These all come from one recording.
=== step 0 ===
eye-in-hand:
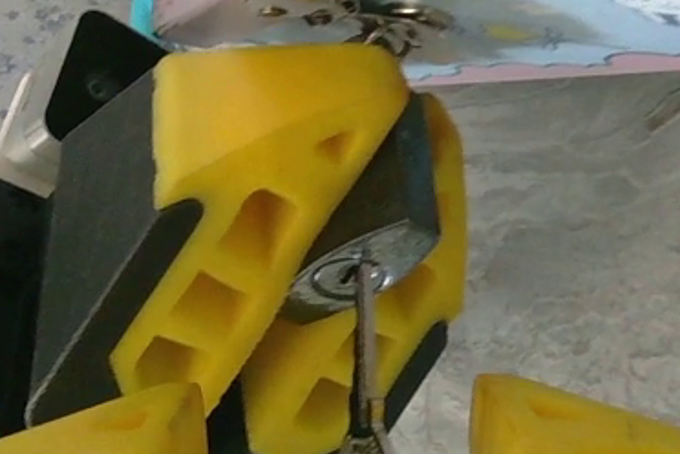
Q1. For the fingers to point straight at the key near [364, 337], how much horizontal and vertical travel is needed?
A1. Right by 0.4 centimetres / up by 0.0 centimetres

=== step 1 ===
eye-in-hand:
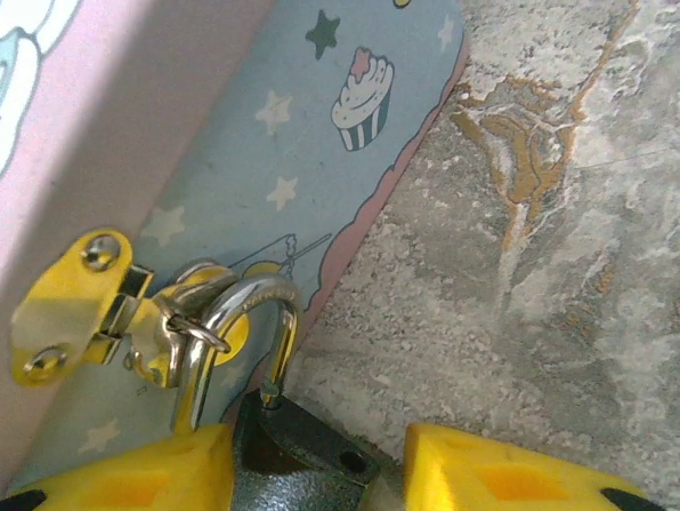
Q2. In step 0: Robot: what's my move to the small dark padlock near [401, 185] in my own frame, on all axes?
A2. Right by 0.9 centimetres / up by 2.5 centimetres / forward by 1.8 centimetres

